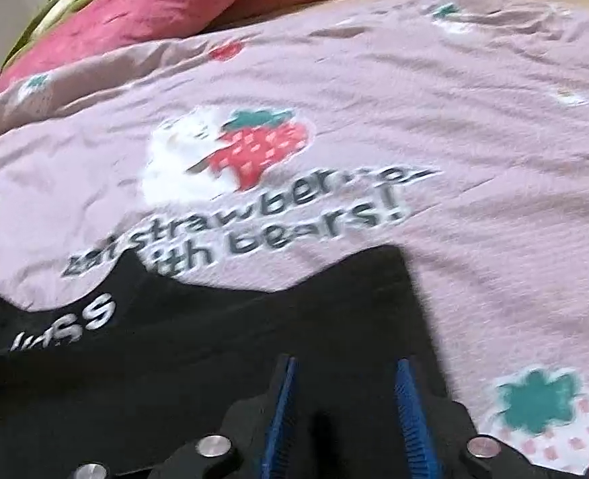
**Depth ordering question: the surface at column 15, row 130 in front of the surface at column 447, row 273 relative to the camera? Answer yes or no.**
no

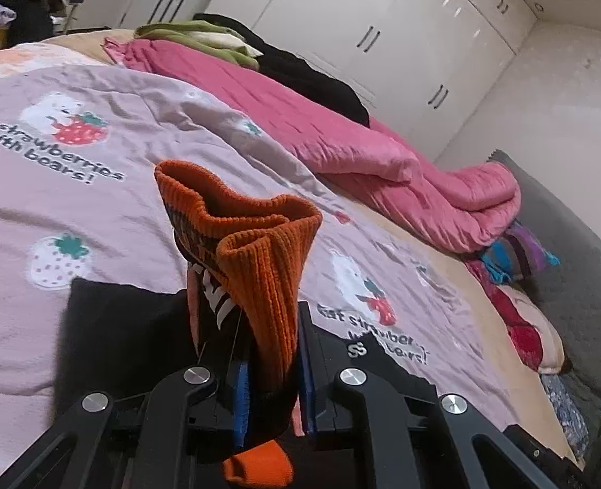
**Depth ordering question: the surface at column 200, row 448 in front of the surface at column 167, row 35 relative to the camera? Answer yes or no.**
yes

